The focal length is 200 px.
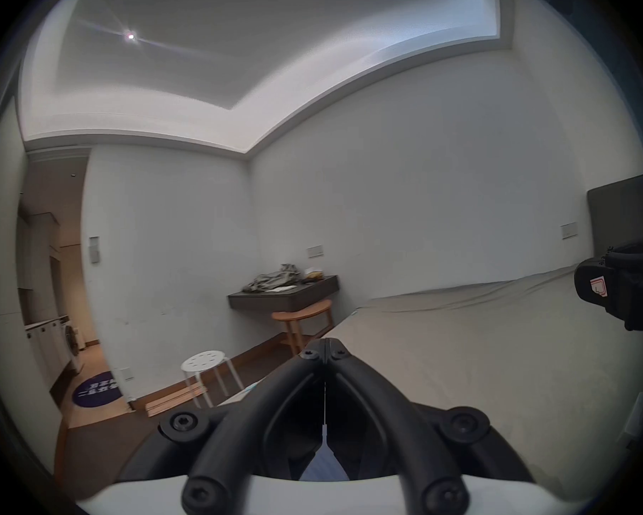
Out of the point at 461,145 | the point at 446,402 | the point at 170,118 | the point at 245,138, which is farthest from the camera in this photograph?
the point at 245,138

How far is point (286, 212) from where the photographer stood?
2.059 meters

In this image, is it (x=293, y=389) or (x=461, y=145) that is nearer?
(x=293, y=389)

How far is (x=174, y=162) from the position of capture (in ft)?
5.145

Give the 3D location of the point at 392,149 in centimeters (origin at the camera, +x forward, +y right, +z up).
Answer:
(137.2, 55.5, 84.9)

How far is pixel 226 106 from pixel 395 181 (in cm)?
188.0

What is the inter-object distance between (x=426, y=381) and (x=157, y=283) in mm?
1956

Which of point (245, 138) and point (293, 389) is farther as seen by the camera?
point (245, 138)

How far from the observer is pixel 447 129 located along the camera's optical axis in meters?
1.098

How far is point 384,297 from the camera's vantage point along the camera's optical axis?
5.213ft

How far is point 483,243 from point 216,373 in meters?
2.181

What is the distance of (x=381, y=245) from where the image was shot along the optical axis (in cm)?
155.3

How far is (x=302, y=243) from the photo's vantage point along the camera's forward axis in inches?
78.78

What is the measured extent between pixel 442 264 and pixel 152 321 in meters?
2.357

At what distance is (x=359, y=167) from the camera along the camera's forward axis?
5.081ft

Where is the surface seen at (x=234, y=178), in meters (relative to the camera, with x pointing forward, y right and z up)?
(2.166, -1.055, 0.951)

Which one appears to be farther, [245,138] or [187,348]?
[245,138]

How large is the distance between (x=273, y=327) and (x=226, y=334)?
0.614m

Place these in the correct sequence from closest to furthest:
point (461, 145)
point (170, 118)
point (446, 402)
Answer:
1. point (446, 402)
2. point (461, 145)
3. point (170, 118)

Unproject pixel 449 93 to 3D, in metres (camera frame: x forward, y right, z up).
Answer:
(1.000, 0.991, 1.267)

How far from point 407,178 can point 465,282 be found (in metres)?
0.879

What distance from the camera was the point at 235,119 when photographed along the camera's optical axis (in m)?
1.812

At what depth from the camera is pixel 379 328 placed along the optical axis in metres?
1.041
